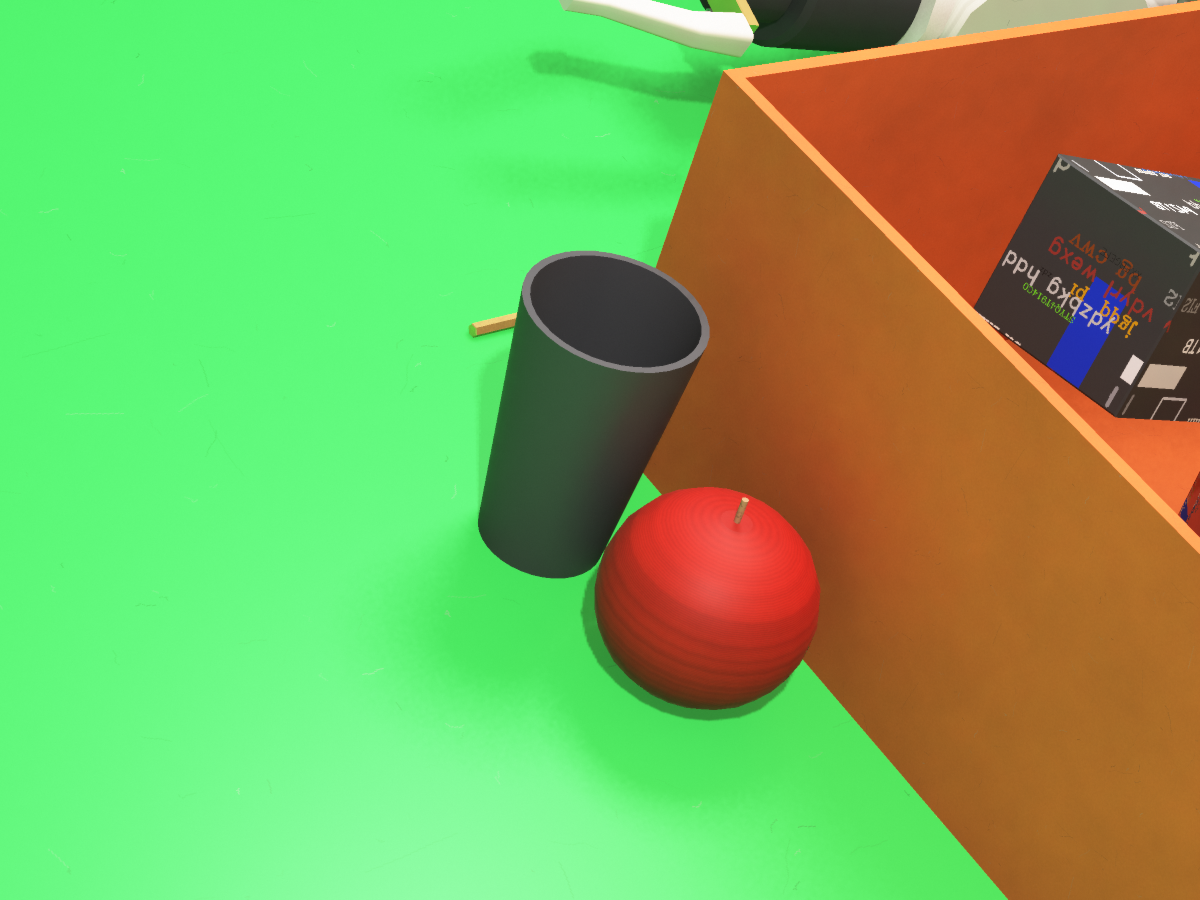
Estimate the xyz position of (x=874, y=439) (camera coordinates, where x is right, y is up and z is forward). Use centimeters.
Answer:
(9.7, 0.4, 113.5)

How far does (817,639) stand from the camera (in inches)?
46.54

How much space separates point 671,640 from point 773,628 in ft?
0.117

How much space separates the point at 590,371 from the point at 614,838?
162 mm

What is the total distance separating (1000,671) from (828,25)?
41.9 centimetres

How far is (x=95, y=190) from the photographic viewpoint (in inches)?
51.11

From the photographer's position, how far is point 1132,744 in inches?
41.61

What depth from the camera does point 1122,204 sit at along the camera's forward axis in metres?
1.107

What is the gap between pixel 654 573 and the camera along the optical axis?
3.647 ft

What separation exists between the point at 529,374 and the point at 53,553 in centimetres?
17.9

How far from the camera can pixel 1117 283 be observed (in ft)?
3.634

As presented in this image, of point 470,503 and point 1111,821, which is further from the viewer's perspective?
point 470,503

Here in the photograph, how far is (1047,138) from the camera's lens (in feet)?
4.268

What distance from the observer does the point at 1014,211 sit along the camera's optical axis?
4.339ft

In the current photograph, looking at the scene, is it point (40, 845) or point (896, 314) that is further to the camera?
point (896, 314)

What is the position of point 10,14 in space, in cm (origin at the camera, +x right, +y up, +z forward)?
(-25.3, 18.7, 137.9)

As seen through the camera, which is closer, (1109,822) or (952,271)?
(1109,822)
